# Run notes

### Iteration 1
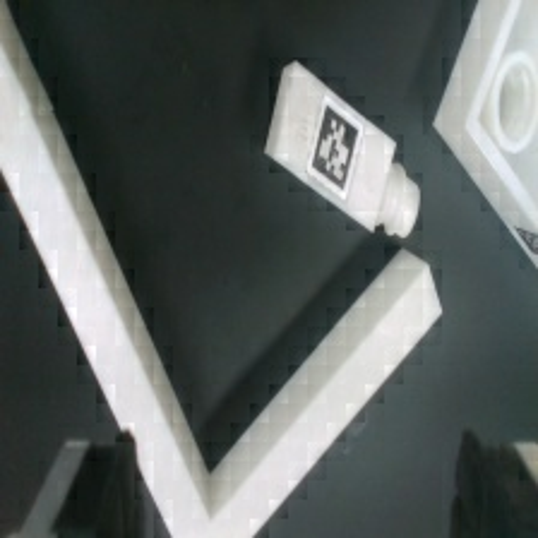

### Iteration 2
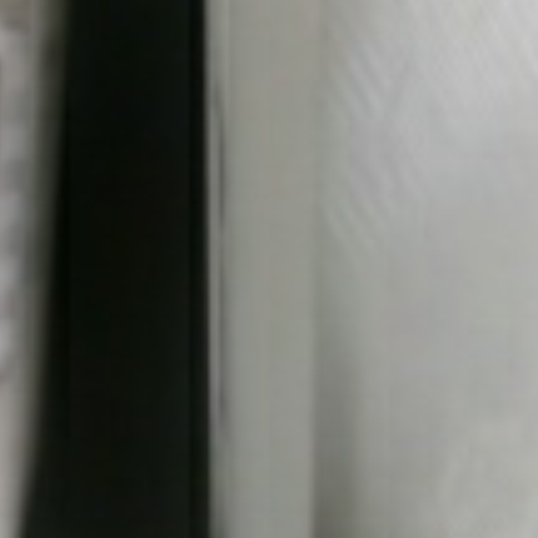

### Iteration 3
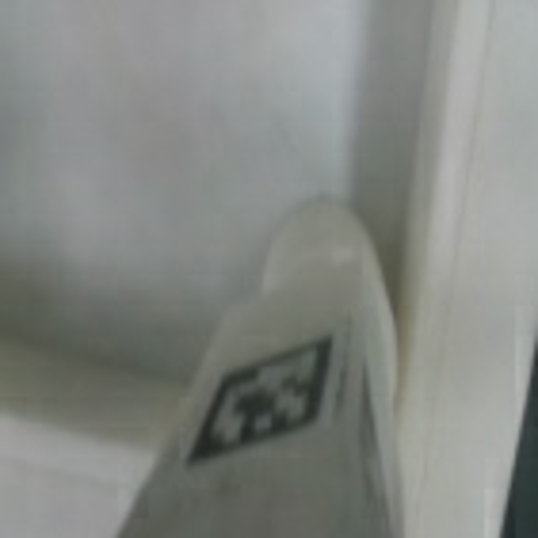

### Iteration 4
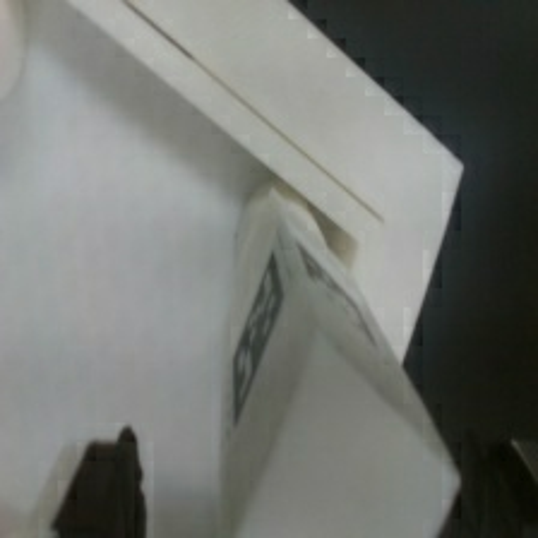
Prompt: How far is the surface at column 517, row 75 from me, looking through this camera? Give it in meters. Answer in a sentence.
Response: From the viewpoint of this photo, the surface at column 517, row 75 is 0.149 meters away.

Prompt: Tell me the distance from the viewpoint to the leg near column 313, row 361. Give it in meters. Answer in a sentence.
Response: From the viewpoint of this photo, the leg near column 313, row 361 is 0.062 meters away.

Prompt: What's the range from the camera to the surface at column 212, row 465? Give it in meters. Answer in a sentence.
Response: The surface at column 212, row 465 sits 0.163 meters from the camera.

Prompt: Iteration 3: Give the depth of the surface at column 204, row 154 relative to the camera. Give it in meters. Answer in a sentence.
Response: The distance between the lens and the surface at column 204, row 154 is 0.155 meters.

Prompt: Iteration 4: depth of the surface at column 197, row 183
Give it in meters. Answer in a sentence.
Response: The camera sees the surface at column 197, row 183 at a depth of 0.144 meters.

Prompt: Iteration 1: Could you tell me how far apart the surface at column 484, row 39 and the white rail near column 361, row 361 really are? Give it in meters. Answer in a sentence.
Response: As the crow flies, the surface at column 484, row 39 to the white rail near column 361, row 361 is 0.132 meters.

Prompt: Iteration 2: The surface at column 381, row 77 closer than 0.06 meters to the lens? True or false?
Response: false

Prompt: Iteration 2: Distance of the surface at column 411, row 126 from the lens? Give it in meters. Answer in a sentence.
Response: The surface at column 411, row 126 has a depth from the camera of 0.121 meters.

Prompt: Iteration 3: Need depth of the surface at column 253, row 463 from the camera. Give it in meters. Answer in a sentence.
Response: The surface at column 253, row 463 is at a depth of 0.086 meters.

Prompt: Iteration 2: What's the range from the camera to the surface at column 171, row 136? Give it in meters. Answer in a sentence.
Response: From where the picture was taken, the surface at column 171, row 136 is about 0.114 meters away.

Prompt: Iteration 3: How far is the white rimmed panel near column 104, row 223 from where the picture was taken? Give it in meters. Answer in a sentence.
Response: In camera coordinates, the white rimmed panel near column 104, row 223 has a depth of 0.159 meters.

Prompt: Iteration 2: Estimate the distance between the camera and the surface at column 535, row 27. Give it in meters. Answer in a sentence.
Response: The camera sees the surface at column 535, row 27 at a depth of 0.121 meters.

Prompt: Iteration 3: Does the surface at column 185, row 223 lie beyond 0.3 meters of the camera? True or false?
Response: false

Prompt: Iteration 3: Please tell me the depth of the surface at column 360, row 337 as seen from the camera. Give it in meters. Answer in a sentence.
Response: The range from the camera to the surface at column 360, row 337 is 0.107 meters.

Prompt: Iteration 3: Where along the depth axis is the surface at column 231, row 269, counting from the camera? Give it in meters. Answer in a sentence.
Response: The estimated depth of the surface at column 231, row 269 from the camera is 0.160 meters.

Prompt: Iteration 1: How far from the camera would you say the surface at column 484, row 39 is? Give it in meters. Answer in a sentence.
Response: Looking through the camera, the surface at column 484, row 39 is about 0.230 meters away.

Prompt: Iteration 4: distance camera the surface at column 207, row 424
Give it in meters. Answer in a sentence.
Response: The distance from the camera to the surface at column 207, row 424 is 0.160 meters.

